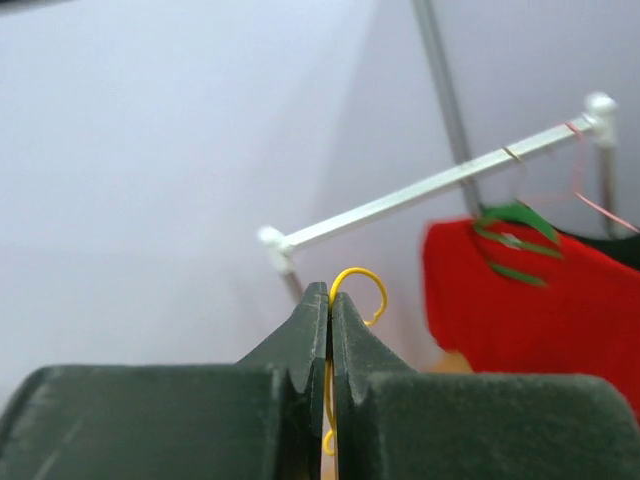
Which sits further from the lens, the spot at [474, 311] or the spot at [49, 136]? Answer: the spot at [474, 311]
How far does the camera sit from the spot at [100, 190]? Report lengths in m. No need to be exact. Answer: 0.62 m
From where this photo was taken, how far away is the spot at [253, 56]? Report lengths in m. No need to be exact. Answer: 0.71 m
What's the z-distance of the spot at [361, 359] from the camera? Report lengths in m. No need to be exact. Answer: 0.09 m
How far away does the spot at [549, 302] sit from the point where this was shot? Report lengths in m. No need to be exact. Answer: 0.64 m
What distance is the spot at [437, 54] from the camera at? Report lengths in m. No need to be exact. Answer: 0.90 m
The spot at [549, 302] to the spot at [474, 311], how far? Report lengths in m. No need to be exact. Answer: 0.16 m
